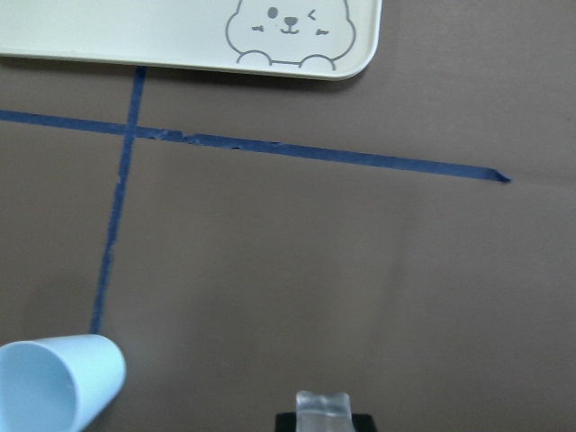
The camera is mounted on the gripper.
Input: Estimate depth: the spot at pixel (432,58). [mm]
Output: About 346 millimeters
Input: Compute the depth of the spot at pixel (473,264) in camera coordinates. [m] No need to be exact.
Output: About 0.33 meters
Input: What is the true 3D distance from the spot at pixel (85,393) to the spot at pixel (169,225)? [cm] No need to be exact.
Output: About 14 centimeters
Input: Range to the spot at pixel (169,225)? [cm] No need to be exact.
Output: About 36 centimeters
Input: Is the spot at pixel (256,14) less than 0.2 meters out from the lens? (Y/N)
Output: N
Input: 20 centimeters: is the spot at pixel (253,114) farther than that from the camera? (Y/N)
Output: Y
